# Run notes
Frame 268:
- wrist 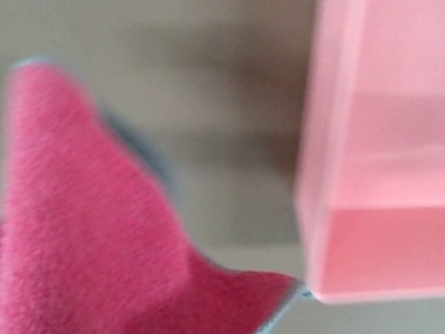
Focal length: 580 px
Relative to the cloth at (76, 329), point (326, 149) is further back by 0.19 m.
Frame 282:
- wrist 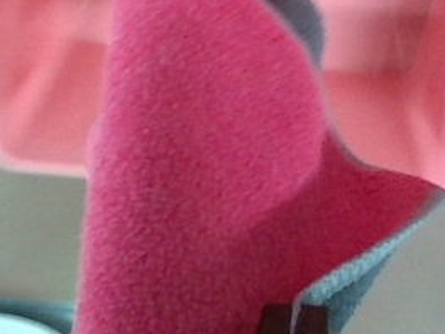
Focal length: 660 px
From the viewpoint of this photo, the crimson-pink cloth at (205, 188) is 0.19 m away.
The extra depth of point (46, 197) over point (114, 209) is 0.35 m.
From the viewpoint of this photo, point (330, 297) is 0.17 m away.
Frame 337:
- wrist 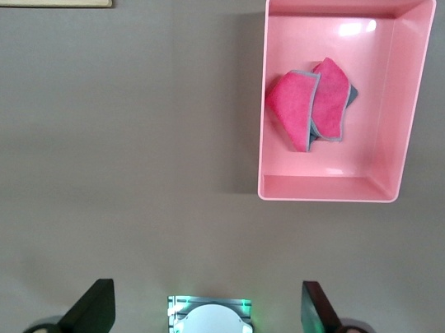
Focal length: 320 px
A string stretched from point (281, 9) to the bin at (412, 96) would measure 0.25 m.
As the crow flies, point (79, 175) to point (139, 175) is 0.13 m.
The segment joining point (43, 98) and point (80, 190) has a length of 0.19 m.
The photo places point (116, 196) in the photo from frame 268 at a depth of 0.21 m.
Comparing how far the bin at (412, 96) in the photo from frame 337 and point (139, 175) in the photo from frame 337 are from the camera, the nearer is the bin at (412, 96) in the photo from frame 337.
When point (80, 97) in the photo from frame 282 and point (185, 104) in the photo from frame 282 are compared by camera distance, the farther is point (80, 97) in the photo from frame 282.
